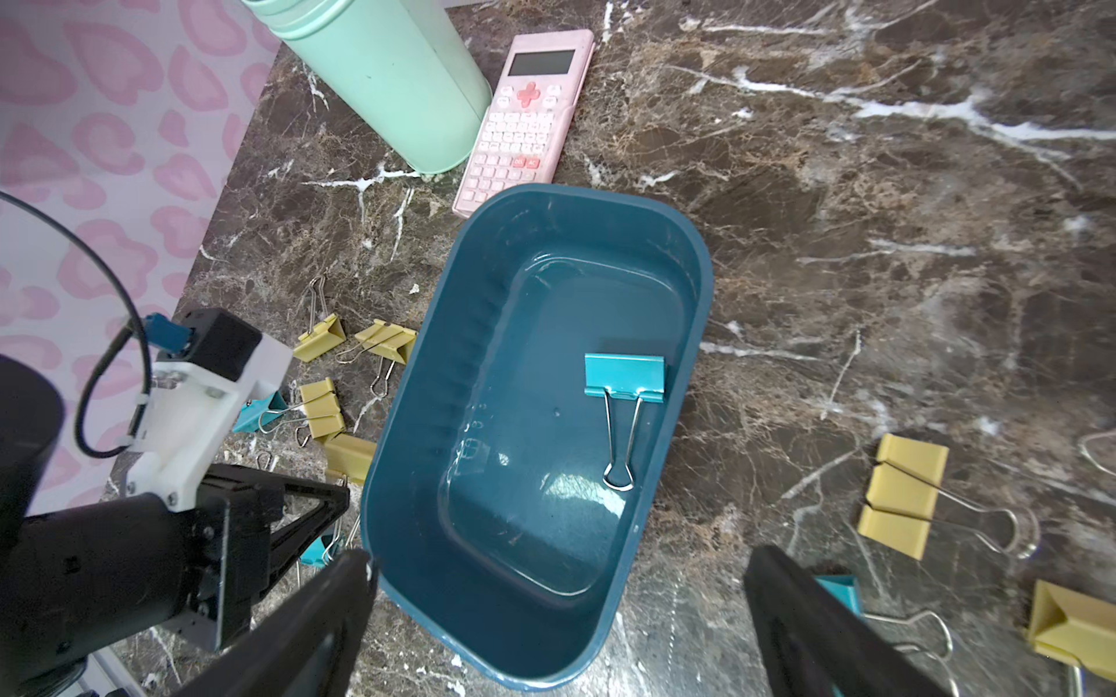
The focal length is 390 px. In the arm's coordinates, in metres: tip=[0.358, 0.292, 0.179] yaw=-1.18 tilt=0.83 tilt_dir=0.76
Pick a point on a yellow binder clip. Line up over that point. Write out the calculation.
Yellow binder clip: pixel (323, 337)
Where the gripper would land: (633, 527)
Gap right in the image ≈ -0.287 m
Gap up in the image ≈ 0.135 m
Image right, in the arm's axes = (cos(yaw), sin(yaw)) = (cos(-1.18), sin(-1.18)) = (0.381, -0.925)
Image up, in the arm's axes = (-sin(yaw), cos(yaw)) = (0.925, 0.381)
Move = gap right · image right + gap up · image up = -0.287 · (0.381, -0.925) + 0.135 · (0.925, 0.381) = (0.016, 0.317) m
Target = tip + move = (0.358, 0.292) + (0.016, 0.317) = (0.374, 0.609) m
Distance to move = √(0.016² + 0.317²) = 0.317 m
Lined up before the move (within 0.02 m)? 0.317 ≥ 0.02, so no
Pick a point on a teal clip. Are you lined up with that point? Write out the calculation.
Teal clip: pixel (253, 417)
Where the gripper would land: (633, 527)
Gap right in the image ≈ -0.362 m
Gap up in the image ≈ 0.069 m
Image right, in the arm's axes = (cos(yaw), sin(yaw)) = (cos(-1.18), sin(-1.18)) = (0.381, -0.925)
Image up, in the arm's axes = (-sin(yaw), cos(yaw)) = (0.925, 0.381)
Move = gap right · image right + gap up · image up = -0.362 · (0.381, -0.925) + 0.069 · (0.925, 0.381) = (-0.074, 0.361) m
Target = tip + move = (0.358, 0.292) + (-0.074, 0.361) = (0.284, 0.653) m
Distance to move = √((-0.074)² + 0.361²) = 0.369 m
Lined up (within 0.02 m)? 0.369 ≥ 0.02, so no
